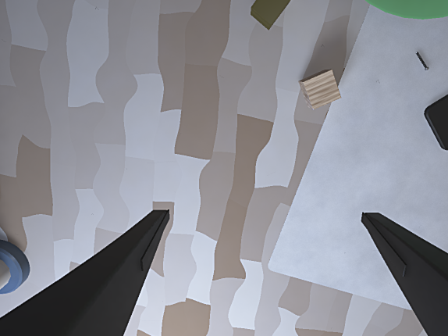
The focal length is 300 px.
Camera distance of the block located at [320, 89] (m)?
0.357 metres

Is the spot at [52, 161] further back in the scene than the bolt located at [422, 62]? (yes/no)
Yes

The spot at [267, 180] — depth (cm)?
43.3 centimetres

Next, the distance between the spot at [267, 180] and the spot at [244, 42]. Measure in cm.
18.7 centimetres

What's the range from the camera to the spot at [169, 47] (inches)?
15.3 inches

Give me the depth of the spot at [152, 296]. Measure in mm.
506 millimetres

